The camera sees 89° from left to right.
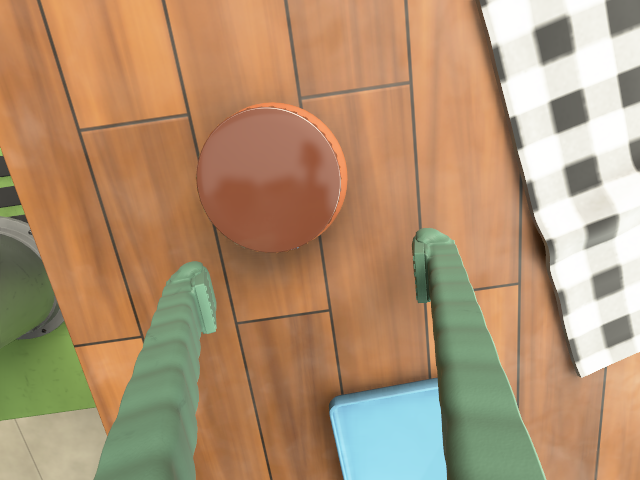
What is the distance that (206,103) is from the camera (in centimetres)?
23.0

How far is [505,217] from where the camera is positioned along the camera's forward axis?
0.841ft

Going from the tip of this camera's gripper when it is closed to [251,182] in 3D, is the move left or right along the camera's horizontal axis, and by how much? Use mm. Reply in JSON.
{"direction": "left", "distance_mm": 33}

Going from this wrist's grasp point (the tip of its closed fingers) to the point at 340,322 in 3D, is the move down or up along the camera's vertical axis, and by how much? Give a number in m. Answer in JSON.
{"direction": "down", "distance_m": 0.048}

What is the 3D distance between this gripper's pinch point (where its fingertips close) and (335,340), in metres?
0.08

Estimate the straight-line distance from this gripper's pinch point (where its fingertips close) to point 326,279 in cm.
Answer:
3.5

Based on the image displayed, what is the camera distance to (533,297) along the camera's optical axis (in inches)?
10.79

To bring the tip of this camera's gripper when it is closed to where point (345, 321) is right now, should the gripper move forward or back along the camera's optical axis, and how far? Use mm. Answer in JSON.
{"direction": "forward", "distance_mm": 42}

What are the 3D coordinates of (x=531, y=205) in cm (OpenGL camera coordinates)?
(16.3, 2.7, -25.0)

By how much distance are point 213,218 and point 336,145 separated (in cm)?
8.8

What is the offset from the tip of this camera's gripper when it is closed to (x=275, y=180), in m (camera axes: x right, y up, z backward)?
(-0.020, 0.056, 0.051)

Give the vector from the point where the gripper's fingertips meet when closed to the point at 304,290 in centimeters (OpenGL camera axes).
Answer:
(-0.7, -1.9, -3.4)

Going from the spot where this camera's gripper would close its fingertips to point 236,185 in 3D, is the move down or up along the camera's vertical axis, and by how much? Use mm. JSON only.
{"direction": "up", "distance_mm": 53}

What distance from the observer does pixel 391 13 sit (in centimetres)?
21.9

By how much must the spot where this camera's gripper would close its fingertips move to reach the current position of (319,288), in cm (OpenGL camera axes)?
(0.5, -1.8, -3.4)

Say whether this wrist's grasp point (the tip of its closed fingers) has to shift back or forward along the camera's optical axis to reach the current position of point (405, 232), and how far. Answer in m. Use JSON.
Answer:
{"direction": "forward", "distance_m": 0.024}

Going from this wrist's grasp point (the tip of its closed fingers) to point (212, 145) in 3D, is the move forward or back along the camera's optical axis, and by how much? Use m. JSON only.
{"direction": "back", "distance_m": 0.057}

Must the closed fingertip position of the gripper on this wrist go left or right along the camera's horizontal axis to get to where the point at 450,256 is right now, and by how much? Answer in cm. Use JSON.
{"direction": "right", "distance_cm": 7.8}

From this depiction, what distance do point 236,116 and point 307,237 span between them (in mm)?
76

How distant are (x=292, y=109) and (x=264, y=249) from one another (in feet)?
0.29
